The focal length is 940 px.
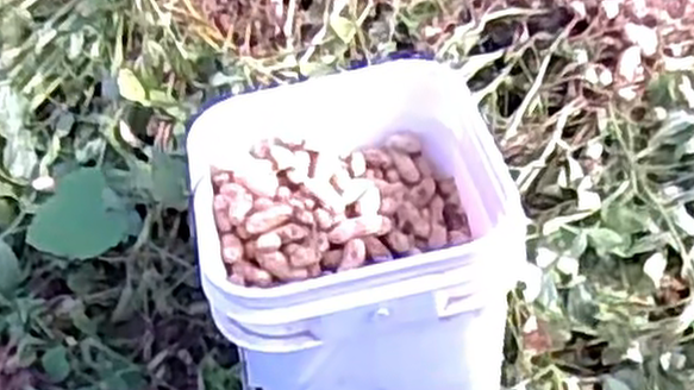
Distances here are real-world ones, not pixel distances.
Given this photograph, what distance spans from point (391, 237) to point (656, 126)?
29.8 centimetres

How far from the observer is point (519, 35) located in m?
0.891

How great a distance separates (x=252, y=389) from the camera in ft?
2.280

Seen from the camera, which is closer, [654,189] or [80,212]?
[80,212]

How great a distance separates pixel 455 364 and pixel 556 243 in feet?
0.609

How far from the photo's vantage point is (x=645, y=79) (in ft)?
2.798

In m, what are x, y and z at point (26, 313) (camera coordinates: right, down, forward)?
(-0.267, 0.099, 0.772)

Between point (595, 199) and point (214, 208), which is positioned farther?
point (595, 199)

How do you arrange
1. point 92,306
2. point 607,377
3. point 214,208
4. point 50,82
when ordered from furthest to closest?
point 50,82 > point 92,306 > point 607,377 > point 214,208

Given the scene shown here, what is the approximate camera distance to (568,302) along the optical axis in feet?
2.581

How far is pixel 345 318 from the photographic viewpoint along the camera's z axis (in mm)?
573

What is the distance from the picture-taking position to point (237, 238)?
64.8 centimetres

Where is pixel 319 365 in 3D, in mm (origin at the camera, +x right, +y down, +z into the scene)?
(-18, 110, 602)

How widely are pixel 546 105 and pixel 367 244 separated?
277 mm

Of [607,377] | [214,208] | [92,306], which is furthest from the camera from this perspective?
[92,306]

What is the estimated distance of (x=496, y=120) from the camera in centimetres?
85.6

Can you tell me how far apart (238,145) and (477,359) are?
234 millimetres

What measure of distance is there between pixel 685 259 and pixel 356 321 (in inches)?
12.54

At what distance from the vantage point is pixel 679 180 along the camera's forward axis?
77.7 cm

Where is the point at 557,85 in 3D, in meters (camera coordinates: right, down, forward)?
(0.189, -0.099, 0.847)

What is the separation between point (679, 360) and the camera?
718 mm

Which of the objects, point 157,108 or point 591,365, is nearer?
point 591,365

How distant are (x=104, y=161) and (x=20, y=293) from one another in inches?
5.44
